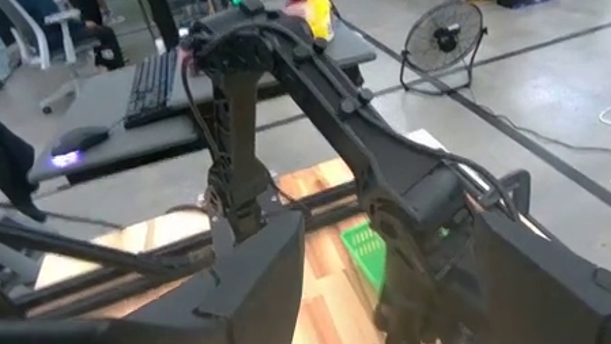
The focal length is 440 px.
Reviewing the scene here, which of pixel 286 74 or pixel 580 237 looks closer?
pixel 286 74

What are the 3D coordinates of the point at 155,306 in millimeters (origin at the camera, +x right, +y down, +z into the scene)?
(-20, 18, 63)

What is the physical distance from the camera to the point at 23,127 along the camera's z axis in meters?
3.565

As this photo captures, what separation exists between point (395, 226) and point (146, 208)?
221.0cm

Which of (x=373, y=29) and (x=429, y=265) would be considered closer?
(x=429, y=265)

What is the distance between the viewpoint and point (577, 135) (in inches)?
85.41

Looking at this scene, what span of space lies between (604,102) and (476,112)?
724 millimetres

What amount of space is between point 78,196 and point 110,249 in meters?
2.181

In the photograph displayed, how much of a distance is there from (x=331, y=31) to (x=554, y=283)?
3.515 feet

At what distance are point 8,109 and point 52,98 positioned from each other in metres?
0.528

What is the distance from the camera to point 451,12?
8.920ft

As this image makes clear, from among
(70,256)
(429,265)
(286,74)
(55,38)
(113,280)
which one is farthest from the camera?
(55,38)

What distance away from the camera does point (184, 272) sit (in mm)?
714

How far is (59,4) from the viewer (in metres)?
3.450

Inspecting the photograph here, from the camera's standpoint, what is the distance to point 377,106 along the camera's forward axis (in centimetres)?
285.1

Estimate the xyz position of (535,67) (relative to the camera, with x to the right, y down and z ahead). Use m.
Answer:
(1.602, -0.728, 2.887)

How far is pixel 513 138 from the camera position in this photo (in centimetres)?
226.6

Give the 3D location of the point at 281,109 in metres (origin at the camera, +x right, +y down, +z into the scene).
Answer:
(-0.158, -0.431, 3.052)

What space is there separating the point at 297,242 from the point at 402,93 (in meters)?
2.993

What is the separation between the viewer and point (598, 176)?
6.220 feet

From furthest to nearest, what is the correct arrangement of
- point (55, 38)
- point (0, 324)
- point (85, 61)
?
point (85, 61) > point (55, 38) > point (0, 324)

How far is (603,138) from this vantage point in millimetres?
2104

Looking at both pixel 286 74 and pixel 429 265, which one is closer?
pixel 429 265
